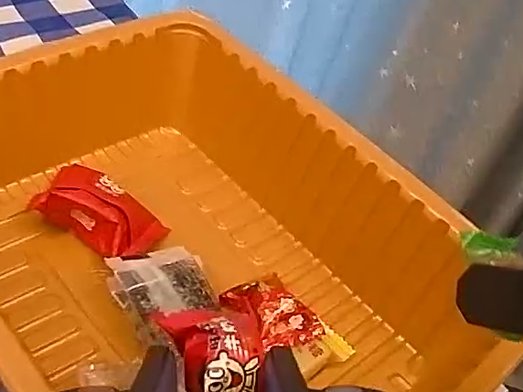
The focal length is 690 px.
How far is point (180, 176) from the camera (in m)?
0.391
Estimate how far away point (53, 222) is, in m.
0.345
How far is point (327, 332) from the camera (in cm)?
31.8
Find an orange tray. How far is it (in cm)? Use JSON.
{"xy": [259, 180], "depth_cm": 38.2}
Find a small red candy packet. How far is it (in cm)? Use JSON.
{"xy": [86, 200], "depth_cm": 32.6}
